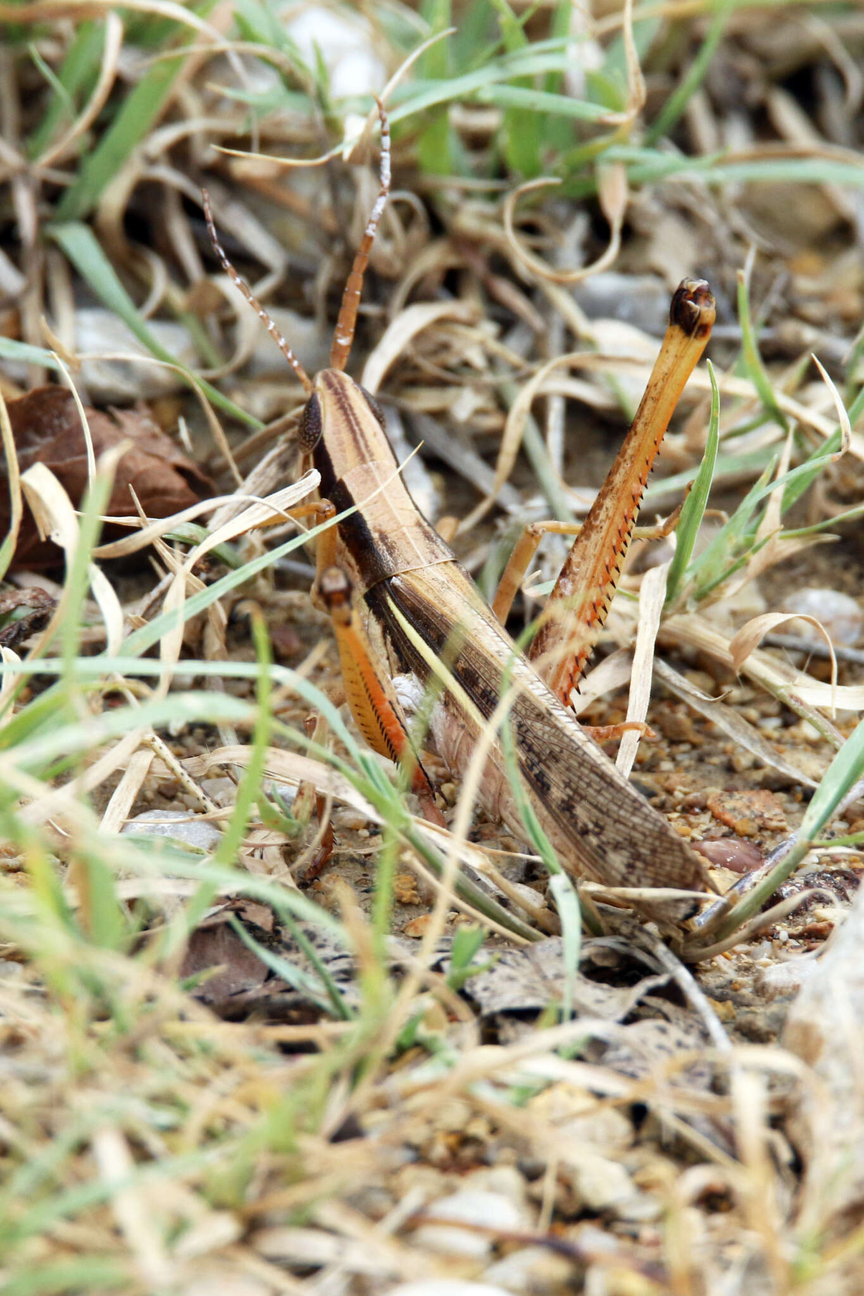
Relative to the camera, the two-striped mermiria grasshopper at (464, 634) sits at a depth of 3.8 inches.
